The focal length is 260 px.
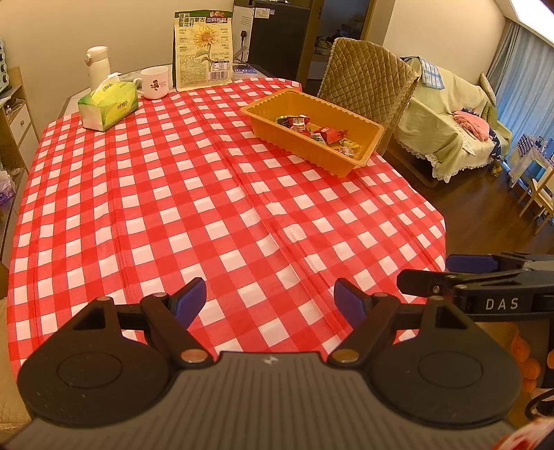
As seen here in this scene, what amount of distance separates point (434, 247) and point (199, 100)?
669 millimetres

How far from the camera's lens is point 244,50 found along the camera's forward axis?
106.3 cm

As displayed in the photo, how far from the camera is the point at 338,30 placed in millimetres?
3413

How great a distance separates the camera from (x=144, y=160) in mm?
450

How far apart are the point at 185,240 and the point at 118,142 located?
320mm

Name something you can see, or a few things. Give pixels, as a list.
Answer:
- snacks [318, 133]

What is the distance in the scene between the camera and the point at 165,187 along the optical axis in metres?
0.411

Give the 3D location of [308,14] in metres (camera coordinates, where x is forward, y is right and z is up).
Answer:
(0.980, 0.192, 1.021)

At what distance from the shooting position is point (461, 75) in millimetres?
2160

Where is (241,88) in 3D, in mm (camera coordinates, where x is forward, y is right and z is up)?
(732, -91, 408)

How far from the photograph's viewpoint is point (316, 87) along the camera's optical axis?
9.869 ft

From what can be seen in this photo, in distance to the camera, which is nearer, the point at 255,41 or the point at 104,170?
the point at 104,170

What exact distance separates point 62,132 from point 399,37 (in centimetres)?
237.0

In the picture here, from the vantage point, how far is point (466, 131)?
2028mm

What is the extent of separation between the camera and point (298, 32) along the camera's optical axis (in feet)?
3.416

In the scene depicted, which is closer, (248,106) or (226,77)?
(248,106)

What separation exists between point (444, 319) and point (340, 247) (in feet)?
0.999

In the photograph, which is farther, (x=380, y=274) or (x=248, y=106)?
(x=248, y=106)
